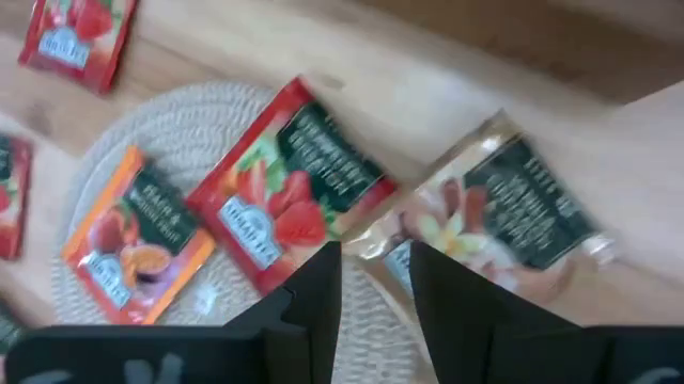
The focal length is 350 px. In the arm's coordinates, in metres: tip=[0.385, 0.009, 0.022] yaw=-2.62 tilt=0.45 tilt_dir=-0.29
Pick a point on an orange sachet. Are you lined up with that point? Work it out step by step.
Orange sachet: pixel (134, 251)
Where the gripper would land: (391, 240)
Offset right in the image ≈ -0.122 m
Offset up in the image ≈ -0.011 m
Image right, in the arm's axes = (cos(yaw), sin(yaw)) = (cos(-2.62), sin(-2.62)) = (-0.867, -0.498)
Image up, in the arm's axes = (-sin(yaw), cos(yaw)) = (0.498, -0.867)
Move = offset right × image right + offset up × image up = -0.122 × (-0.867, -0.498) + (-0.011) × (0.498, -0.867) = (0.100, 0.070) m
Goal = tip + move = (0.385, 0.009) + (0.100, 0.070) = (0.485, 0.079) m
Distance to move = √(0.100² + 0.070²) = 0.122 m
Lined up (within 0.02 m)? 0.122 ≥ 0.02, so no
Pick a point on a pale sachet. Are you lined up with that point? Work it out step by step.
Pale sachet: pixel (502, 213)
Where the gripper would land: (391, 240)
Offset right in the image ≈ 0.040 m
Offset up in the image ≈ 0.011 m
Image right, in the arm's axes = (cos(yaw), sin(yaw)) = (cos(-2.62), sin(-2.62)) = (-0.867, -0.498)
Image up, in the arm's axes = (-sin(yaw), cos(yaw)) = (0.498, -0.867)
Move = offset right × image right + offset up × image up = 0.040 × (-0.867, -0.498) + 0.011 × (0.498, -0.867) = (-0.029, -0.029) m
Goal = tip + move = (0.385, 0.009) + (-0.029, -0.029) = (0.356, -0.020) m
Distance to move = √((-0.029)² + (-0.029)²) = 0.041 m
Lined up (within 0.02 m)? 0.041 ≥ 0.02, so no
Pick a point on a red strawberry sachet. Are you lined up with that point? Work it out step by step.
Red strawberry sachet: pixel (289, 197)
Where the gripper would land: (391, 240)
Offset right in the image ≈ -0.040 m
Offset up in the image ≈ 0.016 m
Image right, in the arm's axes = (cos(yaw), sin(yaw)) = (cos(-2.62), sin(-2.62)) = (-0.867, -0.498)
Image up, in the arm's axes = (-sin(yaw), cos(yaw)) = (0.498, -0.867)
Move = offset right × image right + offset up × image up = -0.040 × (-0.867, -0.498) + 0.016 × (0.498, -0.867) = (0.043, 0.006) m
Goal = tip + move = (0.385, 0.009) + (0.043, 0.006) = (0.428, 0.015) m
Distance to move = √(0.043² + 0.006²) = 0.043 m
Lined up (within 0.02 m)? 0.043 ≥ 0.02, so no
